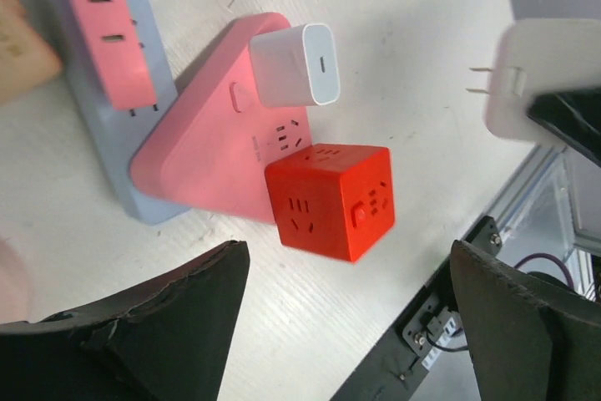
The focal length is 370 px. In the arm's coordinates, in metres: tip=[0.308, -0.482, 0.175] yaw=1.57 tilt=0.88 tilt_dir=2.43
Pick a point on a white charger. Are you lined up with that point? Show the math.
White charger: at (293, 64)
Spot straight below the gripper: (241, 198)
Error right in the picture ≈ 0.021 m
Error up in the picture ≈ 0.079 m
Picture right, in the arm's axes = (cos(yaw), sin(yaw)) = (cos(1.57), sin(1.57)) = (0.001, 1.000)
Picture up, in the arm's axes = (-sin(yaw), cos(yaw)) = (-1.000, 0.001)
Move = error right * picture right + error up * picture up = 0.021 * (0.001, 1.000) + 0.079 * (-1.000, 0.001) = (-0.079, 0.021) m
New position = tip + move = (0.308, -0.482) + (-0.079, 0.021) = (0.229, -0.461) m
Distance to move = sqrt((-0.079)^2 + 0.021^2) = 0.082 m
Lined up (within 0.02 m)? 0.082 >= 0.02, so no
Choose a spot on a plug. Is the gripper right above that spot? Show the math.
Plug: at (543, 75)
Spot straight below the gripper: (241, 198)
Error right in the picture ≈ 0.124 m
Error up in the picture ≈ 0.073 m
Picture right, in the arm's axes = (cos(yaw), sin(yaw)) = (cos(1.57), sin(1.57)) = (0.001, 1.000)
Picture up, in the arm's axes = (-sin(yaw), cos(yaw)) = (-1.000, 0.001)
Move = error right * picture right + error up * picture up = 0.124 * (0.001, 1.000) + 0.073 * (-1.000, 0.001) = (-0.073, 0.124) m
New position = tip + move = (0.308, -0.482) + (-0.073, 0.124) = (0.235, -0.358) m
Distance to move = sqrt((-0.073)^2 + 0.124^2) = 0.144 m
Lined up (within 0.02 m)? 0.144 >= 0.02, so no
